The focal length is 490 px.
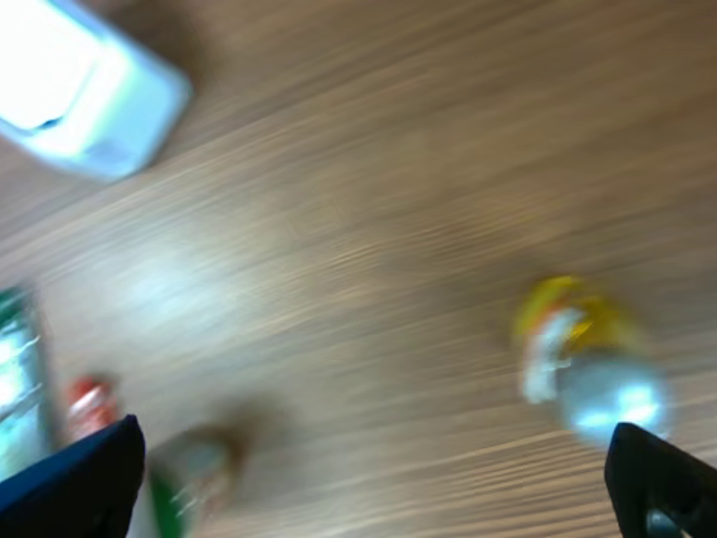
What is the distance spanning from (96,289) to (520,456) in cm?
35.1

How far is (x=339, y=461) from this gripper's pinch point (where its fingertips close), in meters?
0.279

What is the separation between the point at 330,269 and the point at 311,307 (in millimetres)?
31

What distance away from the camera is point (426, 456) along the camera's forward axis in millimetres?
335

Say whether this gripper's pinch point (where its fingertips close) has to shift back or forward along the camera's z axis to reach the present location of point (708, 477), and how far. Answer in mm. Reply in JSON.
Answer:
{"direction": "back", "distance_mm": 27}

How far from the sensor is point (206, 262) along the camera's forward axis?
0.374 metres

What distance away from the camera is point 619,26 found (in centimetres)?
28.9

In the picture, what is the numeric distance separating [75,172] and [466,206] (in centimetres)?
31.8

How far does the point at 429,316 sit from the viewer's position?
1.081 feet

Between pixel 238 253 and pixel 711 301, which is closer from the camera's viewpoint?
pixel 711 301

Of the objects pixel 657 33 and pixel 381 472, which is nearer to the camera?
pixel 657 33

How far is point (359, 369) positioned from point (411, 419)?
0.050 meters

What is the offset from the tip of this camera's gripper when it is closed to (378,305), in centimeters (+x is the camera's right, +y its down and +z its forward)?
(1.1, -0.9, 24.4)

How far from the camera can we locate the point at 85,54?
1.034 ft

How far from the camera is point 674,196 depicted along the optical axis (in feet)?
0.935

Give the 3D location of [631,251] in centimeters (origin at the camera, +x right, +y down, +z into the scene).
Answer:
(16.9, -1.1, 29.3)

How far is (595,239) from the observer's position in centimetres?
29.9

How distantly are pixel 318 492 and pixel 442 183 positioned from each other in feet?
0.792

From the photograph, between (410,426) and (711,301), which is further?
(410,426)

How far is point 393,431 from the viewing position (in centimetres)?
34.1

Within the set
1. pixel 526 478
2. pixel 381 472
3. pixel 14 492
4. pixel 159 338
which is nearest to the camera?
pixel 14 492

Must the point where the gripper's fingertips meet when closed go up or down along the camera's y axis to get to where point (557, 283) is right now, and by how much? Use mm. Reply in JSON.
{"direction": "up", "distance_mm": 26}

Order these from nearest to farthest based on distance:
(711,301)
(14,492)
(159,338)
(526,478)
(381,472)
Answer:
(14,492) → (711,301) → (526,478) → (381,472) → (159,338)

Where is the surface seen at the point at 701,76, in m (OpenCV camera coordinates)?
(0.204, -0.114, 0.278)

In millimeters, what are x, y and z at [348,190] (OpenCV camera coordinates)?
(-6, -55, 340)

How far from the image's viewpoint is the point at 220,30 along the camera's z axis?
1.186ft

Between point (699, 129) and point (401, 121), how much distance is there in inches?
7.17
